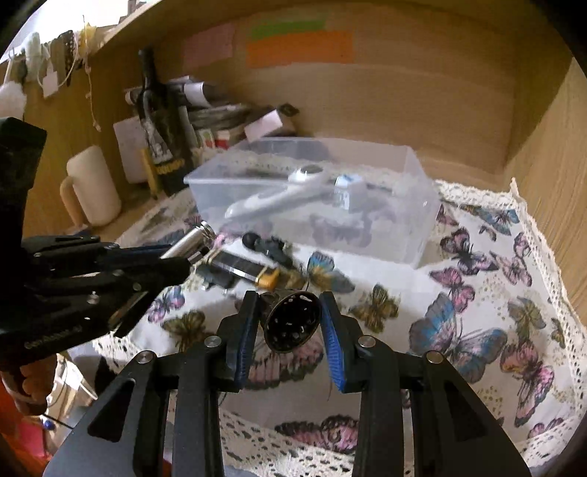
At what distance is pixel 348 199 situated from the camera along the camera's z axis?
0.612 feet

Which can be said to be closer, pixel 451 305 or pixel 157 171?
pixel 451 305

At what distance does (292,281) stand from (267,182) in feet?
0.304

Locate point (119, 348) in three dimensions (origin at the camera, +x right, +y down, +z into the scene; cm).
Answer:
(-15.6, 9.8, 14.3)

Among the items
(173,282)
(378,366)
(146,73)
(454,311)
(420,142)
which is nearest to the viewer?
(378,366)

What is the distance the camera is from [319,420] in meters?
0.110

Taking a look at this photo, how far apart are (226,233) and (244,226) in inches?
1.22

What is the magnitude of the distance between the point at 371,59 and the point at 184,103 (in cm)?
33.8

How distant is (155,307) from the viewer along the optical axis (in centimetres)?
18.5

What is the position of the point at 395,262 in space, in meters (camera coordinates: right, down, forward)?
(0.103, 0.024, 0.214)

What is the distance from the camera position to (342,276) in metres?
0.206

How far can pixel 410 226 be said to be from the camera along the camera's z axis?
0.182 metres

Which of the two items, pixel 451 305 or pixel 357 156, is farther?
pixel 357 156

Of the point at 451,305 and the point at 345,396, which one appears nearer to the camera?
the point at 345,396

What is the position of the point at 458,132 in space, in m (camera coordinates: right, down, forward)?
(0.299, -0.193, 0.298)

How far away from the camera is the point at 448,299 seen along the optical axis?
0.561ft

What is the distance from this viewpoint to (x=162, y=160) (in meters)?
0.330

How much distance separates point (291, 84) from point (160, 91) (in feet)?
0.780

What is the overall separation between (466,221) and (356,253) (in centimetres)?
18.7

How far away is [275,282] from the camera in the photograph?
20.0 centimetres

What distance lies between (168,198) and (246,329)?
0.360 m

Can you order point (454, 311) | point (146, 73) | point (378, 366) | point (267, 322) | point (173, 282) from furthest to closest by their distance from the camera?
point (146, 73), point (454, 311), point (173, 282), point (267, 322), point (378, 366)

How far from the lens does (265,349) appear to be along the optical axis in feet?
0.503
